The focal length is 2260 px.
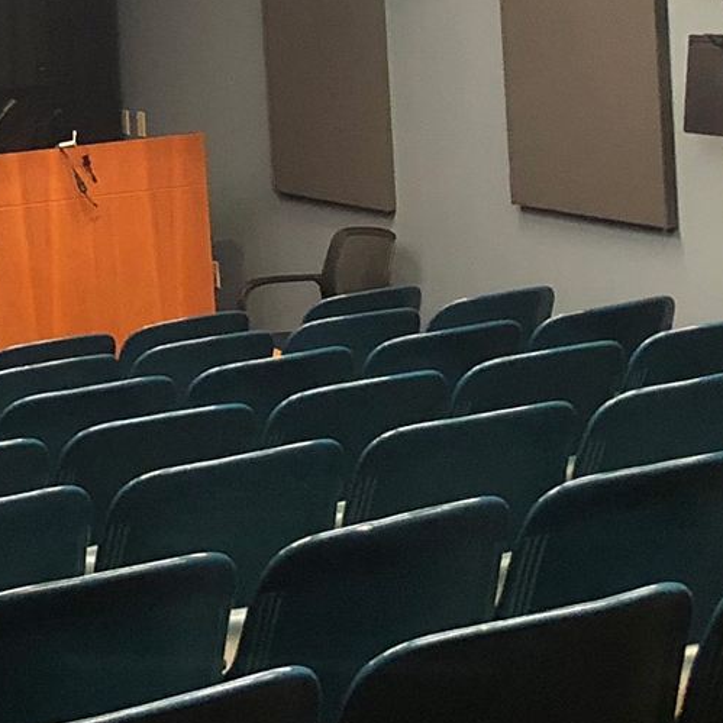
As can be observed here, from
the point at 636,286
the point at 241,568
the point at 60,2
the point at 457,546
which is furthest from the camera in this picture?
the point at 60,2

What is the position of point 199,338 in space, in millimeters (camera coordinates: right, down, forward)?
(-579, -82, 8052)

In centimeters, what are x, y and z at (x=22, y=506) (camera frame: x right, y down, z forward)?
(-61, 26, 407)

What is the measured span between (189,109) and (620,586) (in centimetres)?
896

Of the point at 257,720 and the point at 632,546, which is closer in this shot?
the point at 257,720

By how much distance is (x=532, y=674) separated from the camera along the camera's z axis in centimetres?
257

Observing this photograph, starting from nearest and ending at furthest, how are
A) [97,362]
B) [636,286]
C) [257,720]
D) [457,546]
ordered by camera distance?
[257,720], [457,546], [97,362], [636,286]

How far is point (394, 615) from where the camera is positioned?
137 inches

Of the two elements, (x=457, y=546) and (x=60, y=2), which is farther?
(x=60, y=2)

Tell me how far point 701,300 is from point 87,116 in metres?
4.87

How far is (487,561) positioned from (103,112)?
31.0 ft

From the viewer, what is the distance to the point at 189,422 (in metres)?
5.33

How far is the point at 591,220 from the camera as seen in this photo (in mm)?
9559

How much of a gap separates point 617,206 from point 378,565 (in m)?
6.01

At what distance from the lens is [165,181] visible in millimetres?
10069

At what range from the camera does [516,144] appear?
9.86 meters

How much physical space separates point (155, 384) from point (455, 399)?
0.95 metres

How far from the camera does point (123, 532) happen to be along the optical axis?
4255mm

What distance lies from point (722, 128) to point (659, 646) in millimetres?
5943

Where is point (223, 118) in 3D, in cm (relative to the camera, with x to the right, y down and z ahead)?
(-74, -130, 1216)

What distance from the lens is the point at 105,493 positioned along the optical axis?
17.3 ft

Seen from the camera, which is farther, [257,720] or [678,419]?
[678,419]

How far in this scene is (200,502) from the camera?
4.32m
